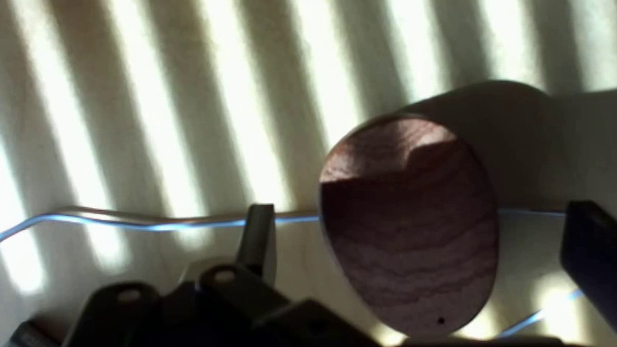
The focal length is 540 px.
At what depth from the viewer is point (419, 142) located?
155 millimetres

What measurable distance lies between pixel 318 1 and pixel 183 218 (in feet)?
0.285

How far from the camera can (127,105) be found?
0.182 m

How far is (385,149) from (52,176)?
4.51 inches

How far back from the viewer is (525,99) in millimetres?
178

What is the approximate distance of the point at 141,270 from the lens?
0.630 ft

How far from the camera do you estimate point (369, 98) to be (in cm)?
17.9

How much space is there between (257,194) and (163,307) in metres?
0.079

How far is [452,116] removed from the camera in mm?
180

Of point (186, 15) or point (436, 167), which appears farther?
point (186, 15)

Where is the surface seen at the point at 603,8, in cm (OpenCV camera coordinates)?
(9.7, -5.4, 17.2)

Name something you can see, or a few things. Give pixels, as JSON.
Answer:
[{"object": "thin wire", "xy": [97, 219]}]

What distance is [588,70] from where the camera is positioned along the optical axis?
17.6 centimetres

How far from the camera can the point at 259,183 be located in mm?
186

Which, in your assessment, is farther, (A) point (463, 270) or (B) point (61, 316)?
(B) point (61, 316)

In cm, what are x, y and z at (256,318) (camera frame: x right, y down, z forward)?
(-0.9, 2.6, 9.8)

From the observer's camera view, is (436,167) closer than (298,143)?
Yes

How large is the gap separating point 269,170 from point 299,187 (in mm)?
12
